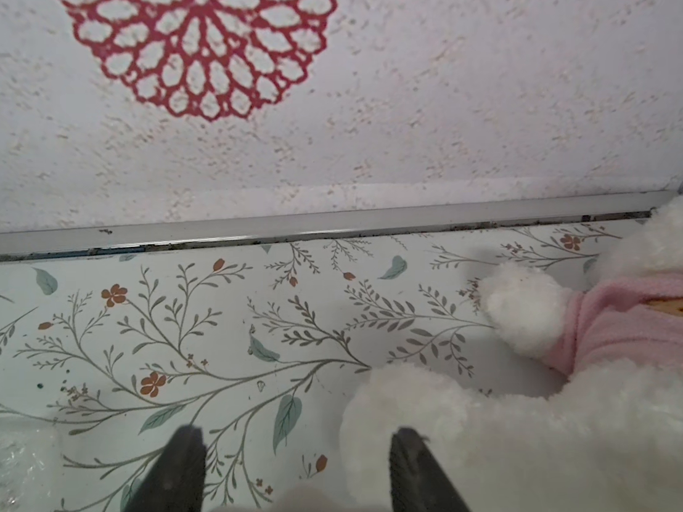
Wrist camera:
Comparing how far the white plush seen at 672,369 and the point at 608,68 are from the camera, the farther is the point at 608,68.
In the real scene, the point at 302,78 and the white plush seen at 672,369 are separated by 26.2 centimeters, point to point.
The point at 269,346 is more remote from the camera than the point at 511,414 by 7.4 centimeters.
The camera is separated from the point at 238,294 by 31.3 centimeters.
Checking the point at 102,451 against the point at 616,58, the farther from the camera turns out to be the point at 616,58.
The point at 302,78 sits 29.4 centimeters from the camera.
